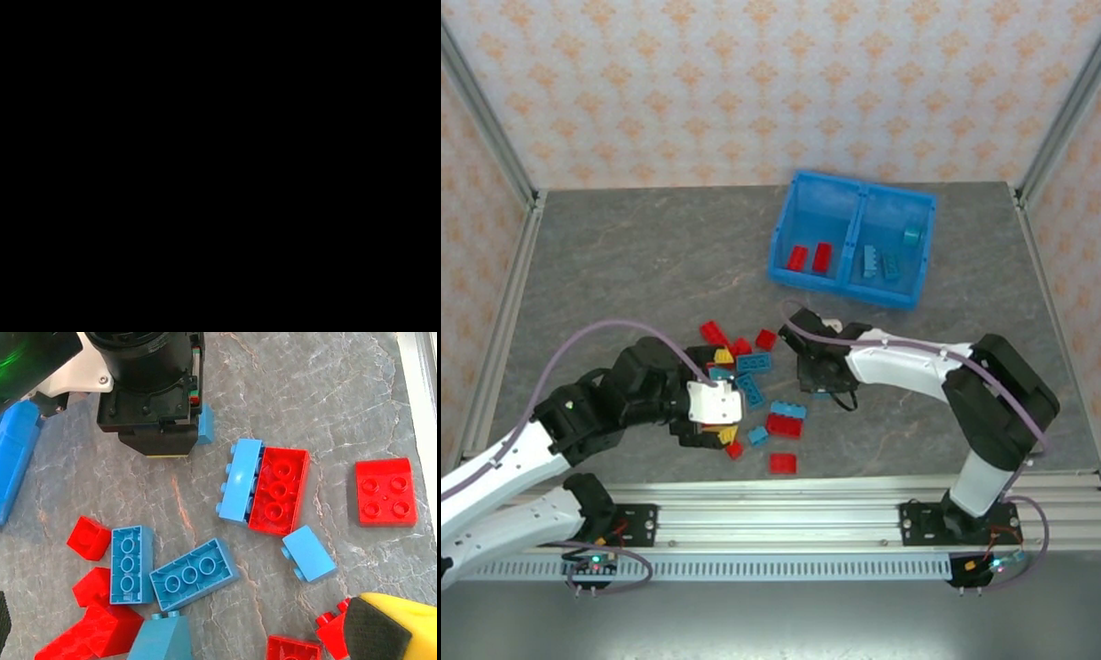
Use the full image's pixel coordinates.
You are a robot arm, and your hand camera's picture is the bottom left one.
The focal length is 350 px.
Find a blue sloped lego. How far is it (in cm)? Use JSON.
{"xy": [163, 649], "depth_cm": 24.1}
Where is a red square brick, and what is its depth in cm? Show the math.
Position in the image: (386, 492)
Edge pixels: (383, 460), (388, 526)
Span in pixels = √((388 - 383)² + (526 - 460)²) = 66 px
True span ≈ 4.5 cm
Depth = focal length × true span / span in pixels = 350 × 4.5 / 66 = 23.9 cm
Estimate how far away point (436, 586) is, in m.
0.212
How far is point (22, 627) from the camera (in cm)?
36.0
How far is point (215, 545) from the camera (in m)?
0.267
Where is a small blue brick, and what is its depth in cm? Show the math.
Position in the image: (309, 552)
Edge pixels: (292, 532), (320, 577)
Span in pixels = √((320 - 292)² + (577 - 532)²) = 53 px
True span ≈ 3.2 cm
Depth = focal length × true span / span in pixels = 350 × 3.2 / 53 = 21.1 cm
